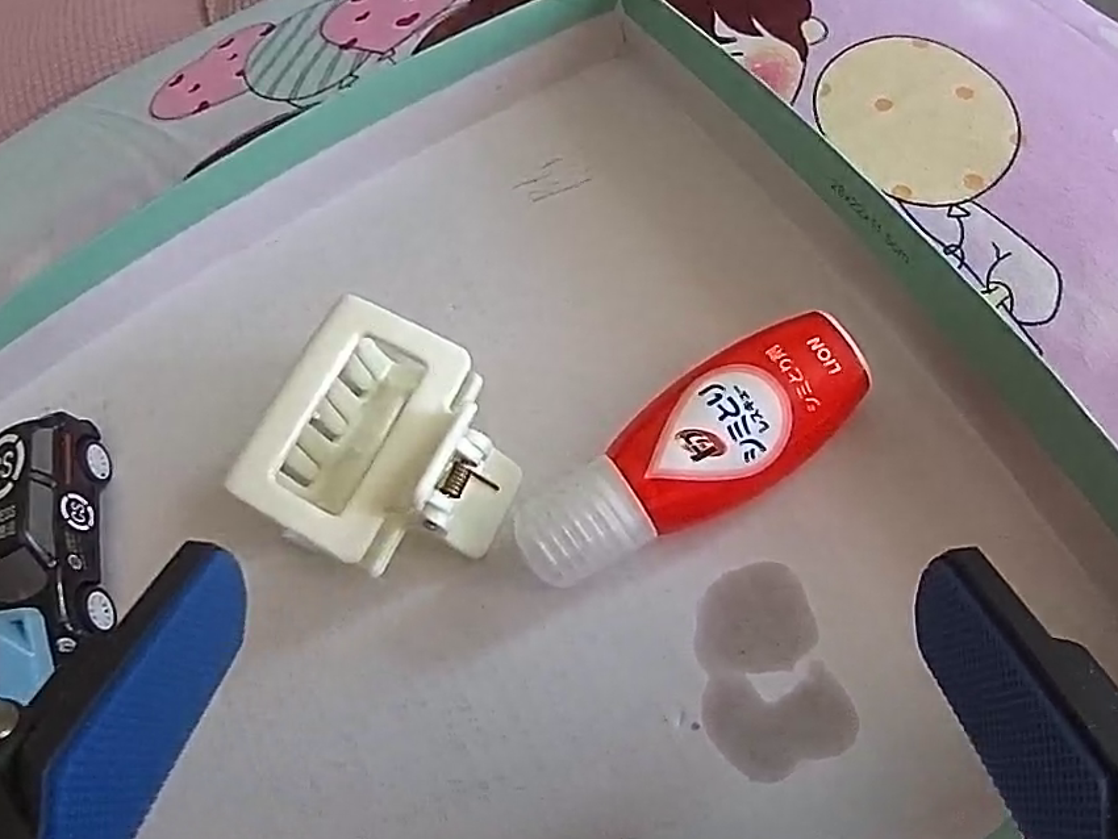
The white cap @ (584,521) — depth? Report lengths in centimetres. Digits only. 14.6
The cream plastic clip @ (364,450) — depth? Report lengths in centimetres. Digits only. 15.7
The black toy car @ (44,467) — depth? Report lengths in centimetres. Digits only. 17.0
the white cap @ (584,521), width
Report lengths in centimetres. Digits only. 2.4
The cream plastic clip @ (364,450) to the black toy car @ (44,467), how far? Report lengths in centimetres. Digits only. 9.4
